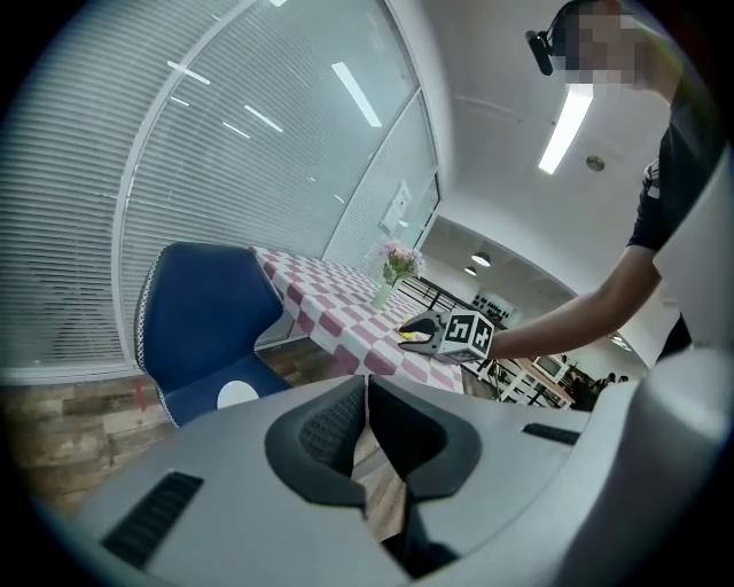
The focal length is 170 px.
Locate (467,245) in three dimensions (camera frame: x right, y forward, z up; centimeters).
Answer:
(259.9, 416.7, 120.7)

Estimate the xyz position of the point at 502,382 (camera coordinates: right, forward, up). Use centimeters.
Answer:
(274.3, 279.5, -188.7)

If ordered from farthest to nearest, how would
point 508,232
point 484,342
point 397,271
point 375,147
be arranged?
point 508,232 → point 375,147 → point 397,271 → point 484,342

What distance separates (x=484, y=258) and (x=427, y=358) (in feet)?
14.27

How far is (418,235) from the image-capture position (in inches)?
109.01

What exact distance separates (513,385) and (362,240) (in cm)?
236.0

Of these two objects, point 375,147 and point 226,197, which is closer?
point 226,197

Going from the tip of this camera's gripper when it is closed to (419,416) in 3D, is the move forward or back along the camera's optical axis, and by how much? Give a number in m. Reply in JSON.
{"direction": "back", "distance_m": 0.046}

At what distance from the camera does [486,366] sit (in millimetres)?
2549

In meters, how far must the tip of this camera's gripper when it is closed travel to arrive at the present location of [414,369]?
0.40

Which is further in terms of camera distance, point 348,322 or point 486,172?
point 486,172

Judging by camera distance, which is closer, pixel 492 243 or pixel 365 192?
pixel 365 192

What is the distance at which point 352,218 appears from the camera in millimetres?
1251

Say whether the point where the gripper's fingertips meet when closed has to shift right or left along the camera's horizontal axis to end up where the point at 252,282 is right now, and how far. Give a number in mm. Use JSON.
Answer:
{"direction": "left", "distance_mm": 383}

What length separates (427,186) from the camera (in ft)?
6.55

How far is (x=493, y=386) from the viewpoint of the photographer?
8.309ft

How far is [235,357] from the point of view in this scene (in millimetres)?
499

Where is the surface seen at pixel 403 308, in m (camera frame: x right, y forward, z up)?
(0.214, 1.090, -0.115)

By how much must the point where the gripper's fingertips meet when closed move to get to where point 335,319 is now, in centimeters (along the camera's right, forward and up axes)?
(-11.1, 39.7, -3.1)

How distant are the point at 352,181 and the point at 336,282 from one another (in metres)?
0.73

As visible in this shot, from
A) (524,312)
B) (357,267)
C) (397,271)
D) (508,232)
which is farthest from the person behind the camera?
(524,312)

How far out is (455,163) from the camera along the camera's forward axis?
228.0cm

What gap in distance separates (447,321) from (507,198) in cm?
356.7

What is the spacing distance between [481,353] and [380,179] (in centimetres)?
141.7

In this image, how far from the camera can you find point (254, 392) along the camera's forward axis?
44.4 cm

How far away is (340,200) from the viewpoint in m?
1.07

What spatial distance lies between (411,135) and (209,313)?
73.43 inches
